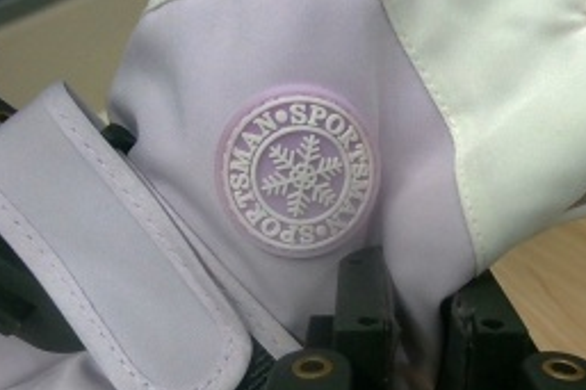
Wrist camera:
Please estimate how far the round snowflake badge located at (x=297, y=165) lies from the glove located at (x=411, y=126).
about 2.0 centimeters

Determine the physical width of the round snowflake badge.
about 2.5 centimeters

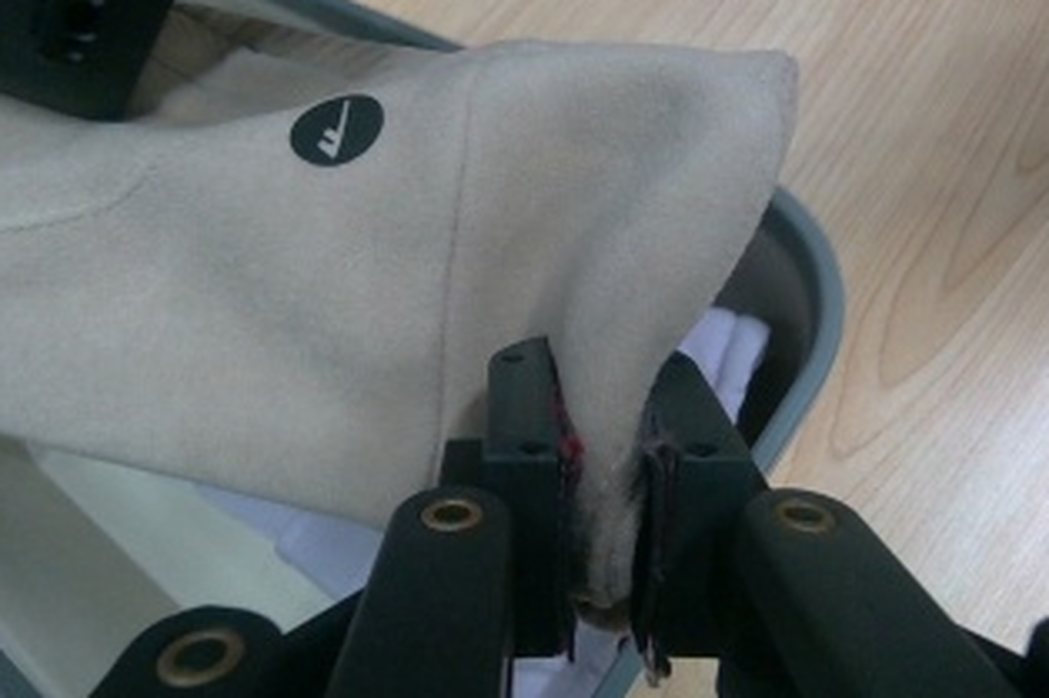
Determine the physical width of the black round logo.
about 1.6 centimeters

